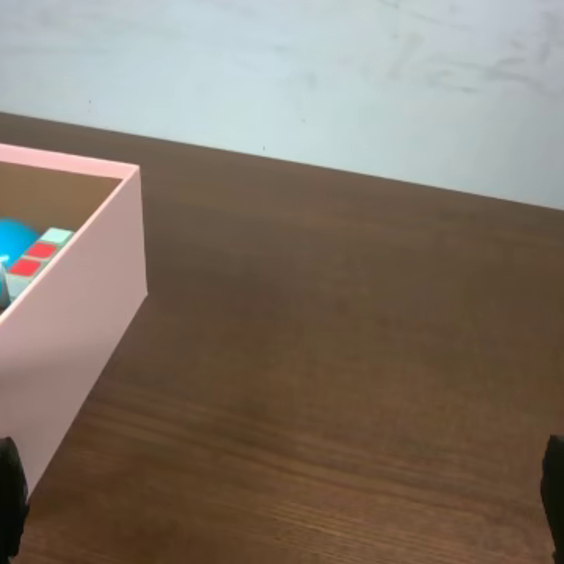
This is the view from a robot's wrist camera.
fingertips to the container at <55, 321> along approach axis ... 14.5 cm
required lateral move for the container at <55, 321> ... left
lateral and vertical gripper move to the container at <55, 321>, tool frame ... 10.6 cm to the left; 5.0 cm down
